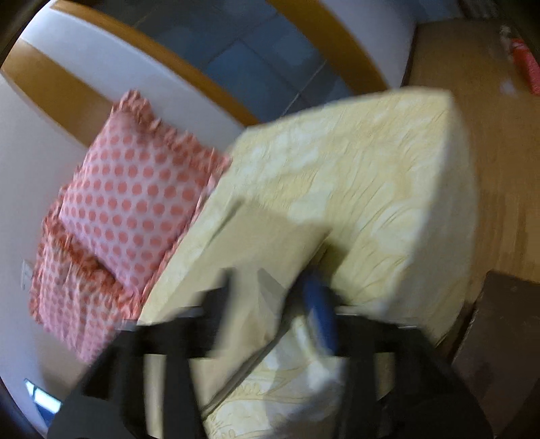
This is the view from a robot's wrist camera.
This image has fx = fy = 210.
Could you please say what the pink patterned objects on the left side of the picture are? Pillows
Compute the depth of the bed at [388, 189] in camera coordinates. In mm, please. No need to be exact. 120
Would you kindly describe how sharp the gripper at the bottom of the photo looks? Blurry and out of focus
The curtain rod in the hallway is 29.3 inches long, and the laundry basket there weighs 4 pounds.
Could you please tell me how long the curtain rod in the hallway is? The curtain rod in the hallway is 29.3 inches long.
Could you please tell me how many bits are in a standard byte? Eight bits
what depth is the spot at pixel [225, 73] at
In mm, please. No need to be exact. 875
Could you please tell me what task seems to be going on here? Handling or folding a cloth
